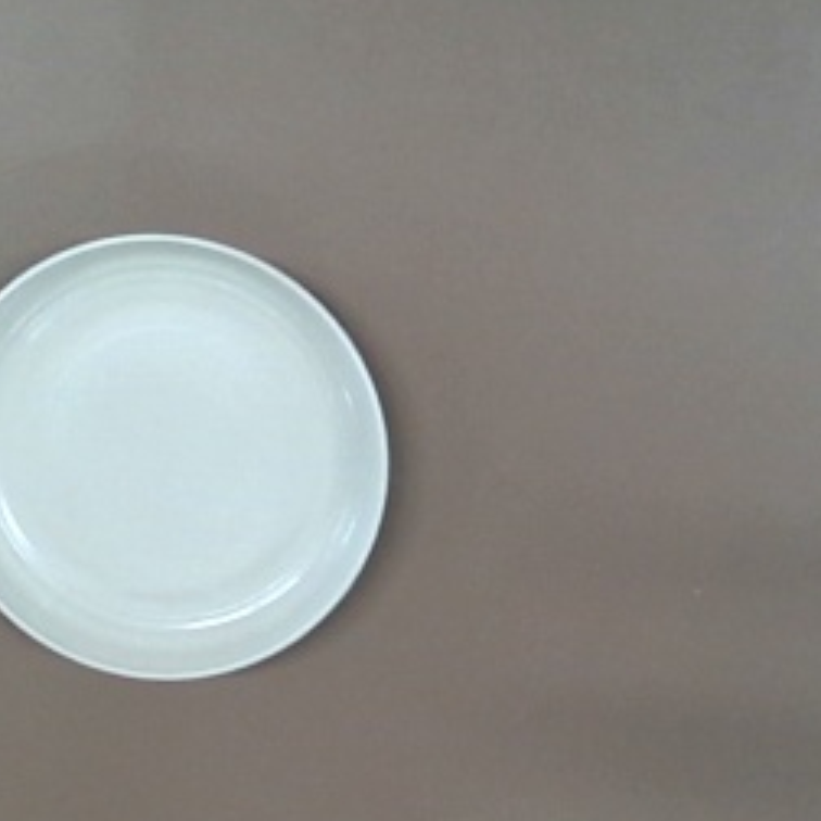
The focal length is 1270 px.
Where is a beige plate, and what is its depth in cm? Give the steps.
Pixel: (161, 454)
Edges: (161, 236), (161, 679)
Span in the image = 679 - 236 = 443 px
Real span ≈ 20.0 cm
Distance from the camera = focal length · real span / span in the image = 1270 · 20.0 / 443 = 57.3 cm
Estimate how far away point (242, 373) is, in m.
0.561
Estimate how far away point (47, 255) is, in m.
0.553
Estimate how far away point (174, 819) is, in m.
0.625
